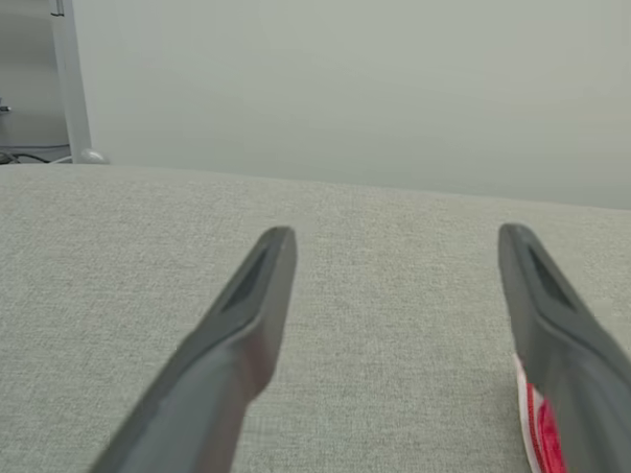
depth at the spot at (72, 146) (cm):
67
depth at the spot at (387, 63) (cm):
59
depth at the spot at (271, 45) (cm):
59
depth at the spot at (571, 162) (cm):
64
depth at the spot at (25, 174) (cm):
42
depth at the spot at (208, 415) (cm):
7
